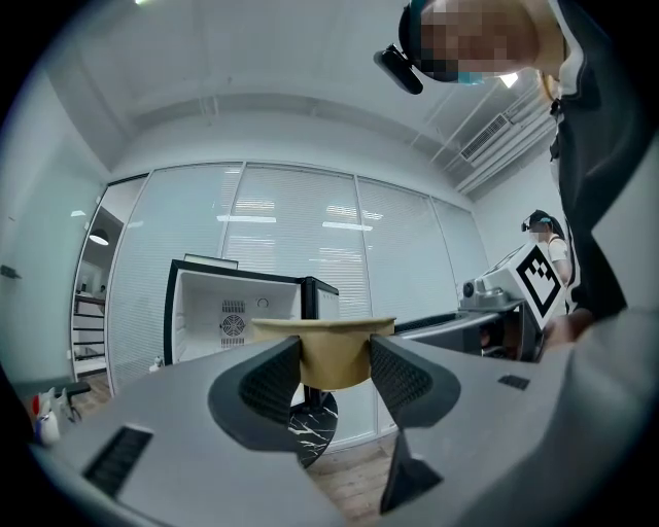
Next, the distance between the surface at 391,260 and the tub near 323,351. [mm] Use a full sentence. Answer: The Euclidean distance from the surface at 391,260 to the tub near 323,351 measures 1315 millimeters.
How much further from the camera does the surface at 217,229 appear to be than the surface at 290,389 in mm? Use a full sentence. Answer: The distance from the camera to the surface at 217,229 exceeds that to the surface at 290,389 by 895 millimeters.
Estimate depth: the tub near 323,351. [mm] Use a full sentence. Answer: From the lens, the tub near 323,351 is about 91 millimeters away.
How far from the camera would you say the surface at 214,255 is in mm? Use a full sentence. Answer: Looking through the camera, the surface at 214,255 is about 920 millimeters away.
